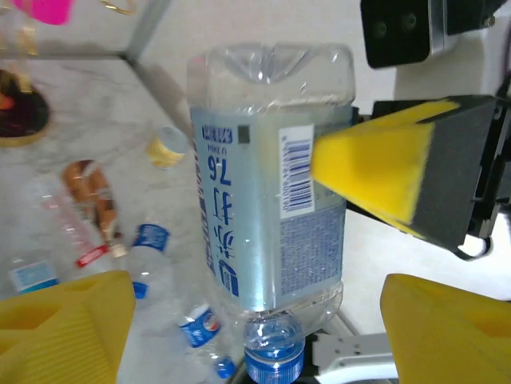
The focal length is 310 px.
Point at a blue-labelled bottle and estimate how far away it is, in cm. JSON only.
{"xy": [261, 100], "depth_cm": 10.0}
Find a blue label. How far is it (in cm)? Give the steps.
Location: (153, 236)
Endpoints: (137, 233), (168, 240)
Size in the image = sqrt((168 - 137)^2 + (240 - 233)^2) = 32 px
Physical size: about 5.0 cm
Distance = focal length * physical size / size in the image = 310 * 5.0 / 32 = 48.4 cm
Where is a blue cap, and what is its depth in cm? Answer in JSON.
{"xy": [140, 288], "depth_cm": 48.1}
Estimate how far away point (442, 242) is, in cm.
11.8
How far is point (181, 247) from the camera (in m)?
0.607
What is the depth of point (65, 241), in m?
0.475
